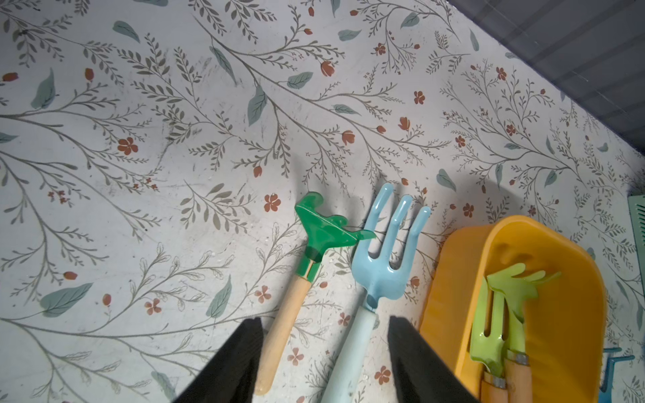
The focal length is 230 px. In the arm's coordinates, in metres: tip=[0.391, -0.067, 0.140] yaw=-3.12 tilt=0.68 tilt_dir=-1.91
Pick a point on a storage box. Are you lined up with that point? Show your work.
Storage box: pixel (450, 296)
Where the gripper would land if lowered straight down: (288, 282)
Error right in the picture ≈ 0.151 m
Error up in the picture ≈ -0.016 m
Picture right, in the arm's axes = (cos(yaw), sin(yaw)) = (cos(-3.12), sin(-3.12)) = (-1.000, -0.022)
Picture up, in the arm's axes = (-sin(yaw), cos(yaw)) = (0.022, -1.000)
Move = error right · picture right + error up · picture up = 0.151 · (-1.000, -0.022) + (-0.016) · (0.022, -1.000) = (-0.151, 0.013) m
New position = tip + move = (0.391, -0.067) + (-0.151, 0.013) = (0.240, -0.054) m
Length of the move = √((-0.151)² + 0.013²) = 0.152 m
Lined up (within 0.02 m)? 0.152 ≥ 0.02, so no
